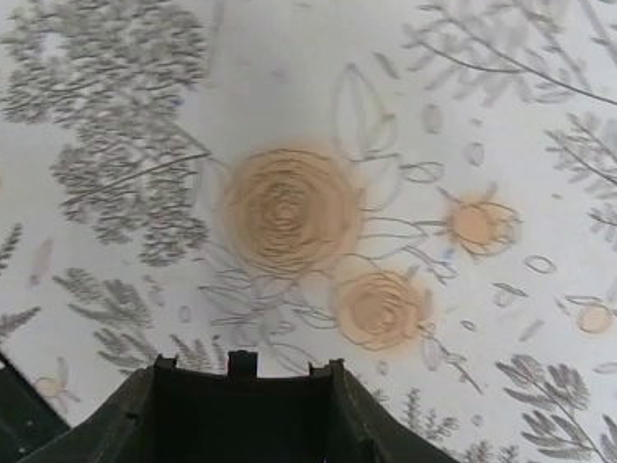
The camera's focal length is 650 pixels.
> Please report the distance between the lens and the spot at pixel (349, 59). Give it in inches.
approximately 6.9 in
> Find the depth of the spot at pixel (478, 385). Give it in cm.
approximately 20.8 cm
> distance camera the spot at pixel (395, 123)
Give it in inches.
approximately 7.1 in
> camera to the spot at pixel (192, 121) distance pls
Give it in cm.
approximately 18.1 cm
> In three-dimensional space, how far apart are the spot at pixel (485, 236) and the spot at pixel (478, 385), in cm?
approximately 5.1 cm
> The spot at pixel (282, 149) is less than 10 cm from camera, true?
nope
